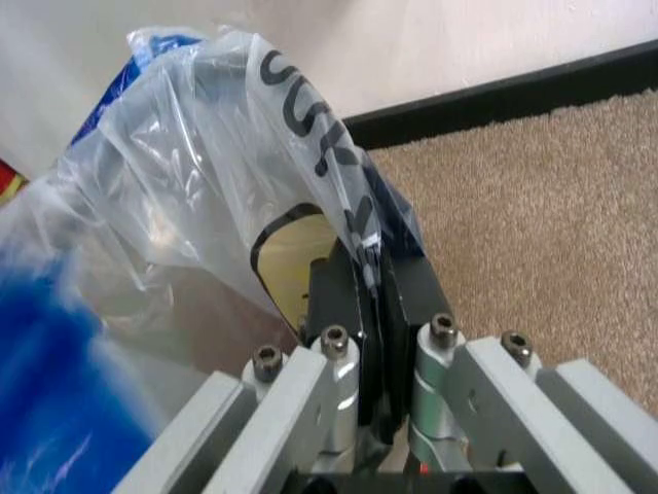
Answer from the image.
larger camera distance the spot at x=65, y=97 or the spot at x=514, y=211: the spot at x=65, y=97
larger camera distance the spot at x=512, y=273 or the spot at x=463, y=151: the spot at x=463, y=151
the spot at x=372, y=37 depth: 38.6 cm
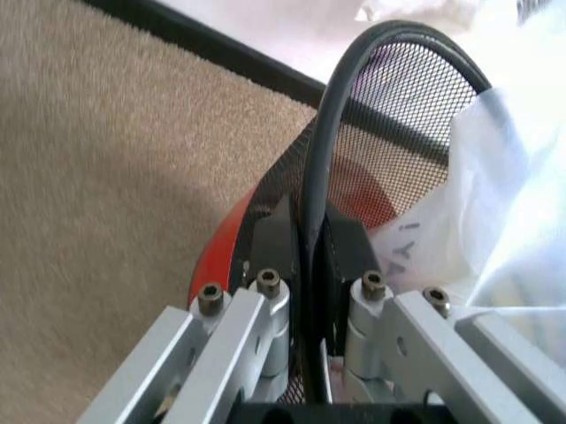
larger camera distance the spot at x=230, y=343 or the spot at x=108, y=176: the spot at x=108, y=176
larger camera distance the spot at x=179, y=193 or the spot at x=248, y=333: the spot at x=179, y=193
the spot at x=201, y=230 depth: 41.1 cm
